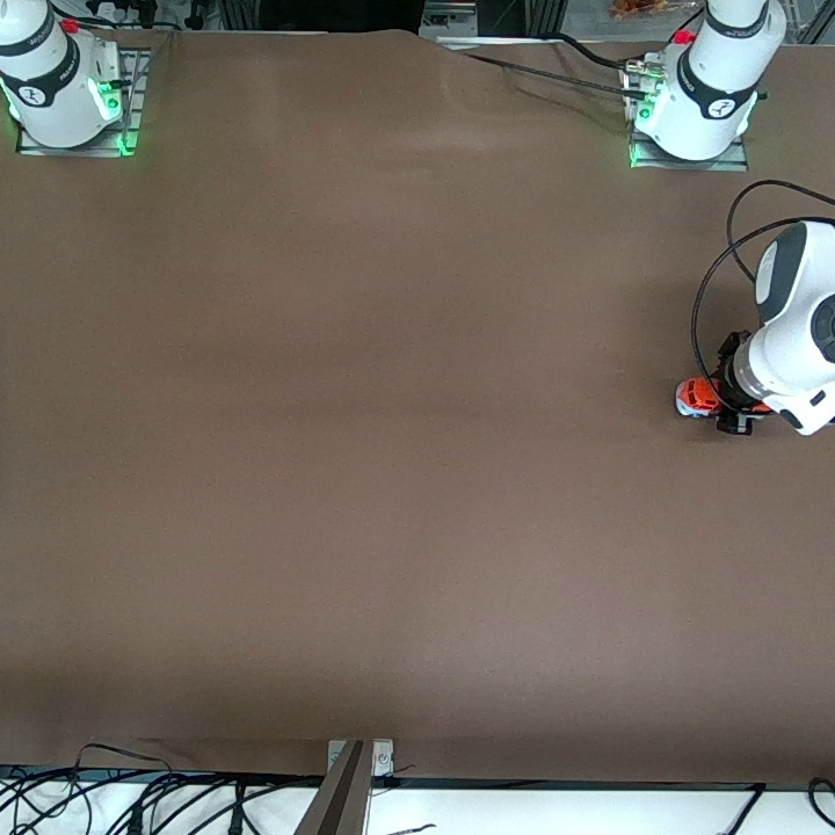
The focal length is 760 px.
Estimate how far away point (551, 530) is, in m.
1.05
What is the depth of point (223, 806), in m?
0.95
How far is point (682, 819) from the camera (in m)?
0.95
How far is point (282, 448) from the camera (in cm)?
109.8
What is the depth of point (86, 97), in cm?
120.2
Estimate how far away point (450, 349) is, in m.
1.14
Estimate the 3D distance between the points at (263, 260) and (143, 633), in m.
0.58
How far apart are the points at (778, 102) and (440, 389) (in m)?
0.78
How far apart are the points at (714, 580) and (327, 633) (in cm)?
53.1
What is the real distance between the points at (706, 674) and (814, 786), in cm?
17.3
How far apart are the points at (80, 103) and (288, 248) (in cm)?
40.3
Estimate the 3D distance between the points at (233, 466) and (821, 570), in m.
0.83
